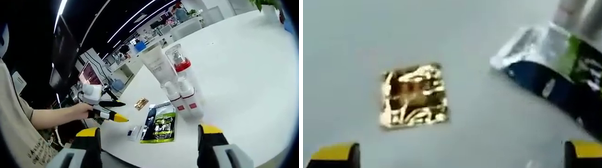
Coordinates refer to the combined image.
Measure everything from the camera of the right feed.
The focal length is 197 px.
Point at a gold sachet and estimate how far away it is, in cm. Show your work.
Location: (413, 97)
Opposite edges: (381, 100), (445, 91)
Apparent size = sqrt((445 - 381)**2 + (100 - 91)**2) = 65 px
True size ~ 6.2 cm
Distance from the camera = focal length * true size / apparent size = 197 * 6.2 / 65 = 18.8 cm
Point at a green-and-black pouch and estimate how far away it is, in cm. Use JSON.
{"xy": [567, 79], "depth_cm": 18.7}
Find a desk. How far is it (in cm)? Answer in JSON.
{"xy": [326, 19], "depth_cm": 24.5}
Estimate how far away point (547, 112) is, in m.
0.17
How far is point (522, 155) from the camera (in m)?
0.15
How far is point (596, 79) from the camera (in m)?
0.19
